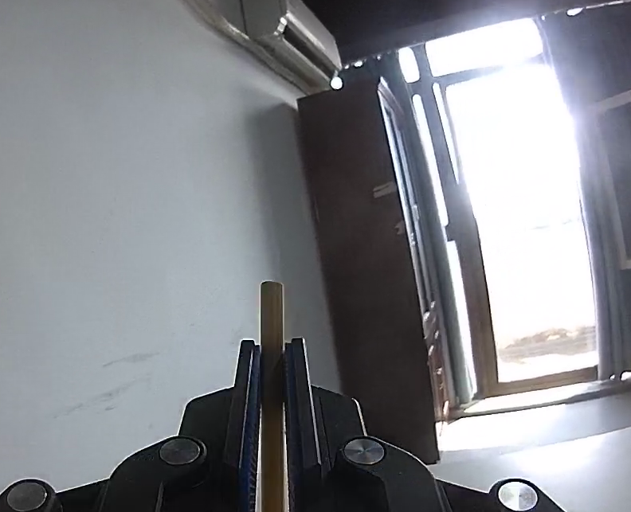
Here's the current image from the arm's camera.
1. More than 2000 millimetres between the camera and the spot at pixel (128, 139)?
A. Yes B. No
B. No
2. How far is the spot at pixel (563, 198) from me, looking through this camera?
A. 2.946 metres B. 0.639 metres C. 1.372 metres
A. 2.946 metres
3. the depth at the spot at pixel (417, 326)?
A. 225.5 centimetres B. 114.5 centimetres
A. 225.5 centimetres
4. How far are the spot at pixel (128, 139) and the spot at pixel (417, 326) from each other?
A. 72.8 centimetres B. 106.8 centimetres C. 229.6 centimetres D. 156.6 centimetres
D. 156.6 centimetres
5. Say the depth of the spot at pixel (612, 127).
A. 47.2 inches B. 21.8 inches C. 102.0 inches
C. 102.0 inches
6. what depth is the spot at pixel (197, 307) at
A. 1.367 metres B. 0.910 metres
A. 1.367 metres
